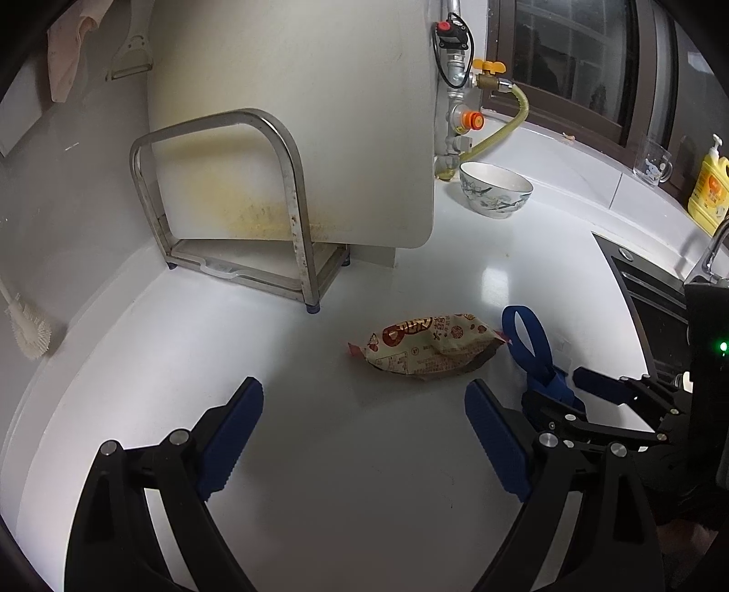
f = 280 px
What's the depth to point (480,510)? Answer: ~5.0 in
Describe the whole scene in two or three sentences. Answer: A white kitchen counter holds a crumpled printed wrapper, a blue strap-like item and a patterned bowl, with a large pale board standing in a metal rack at the back. Black gripper arms with blue pads reach in from the bottom, and another dark gripper is visible at the right. Pipes with valves, a dark window, a yellow pump bottle and part of a sink are along the right side.
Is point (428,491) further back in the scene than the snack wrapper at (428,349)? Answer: No
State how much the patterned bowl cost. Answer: Can't tell from the photo.
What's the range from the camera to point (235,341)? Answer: ~8.5 in
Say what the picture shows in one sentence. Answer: It shows a robot gripper over a white kitchen counter with a crumpled wrapper, a metal rack holding a large board, and a bowl near some pipes.
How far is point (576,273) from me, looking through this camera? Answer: ~11.5 in
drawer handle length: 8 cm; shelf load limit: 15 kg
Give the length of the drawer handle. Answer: The drawer handle is 8 cm long.
